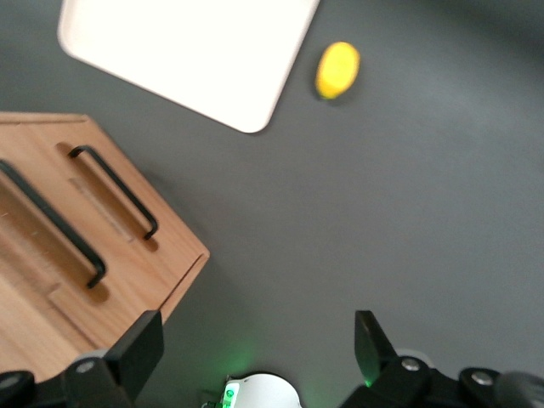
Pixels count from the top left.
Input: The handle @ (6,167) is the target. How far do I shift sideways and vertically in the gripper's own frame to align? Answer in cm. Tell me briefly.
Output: Move 26.5cm left and 6.7cm up.
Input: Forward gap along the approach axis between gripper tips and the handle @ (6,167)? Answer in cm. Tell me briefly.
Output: Something like 18.3cm.
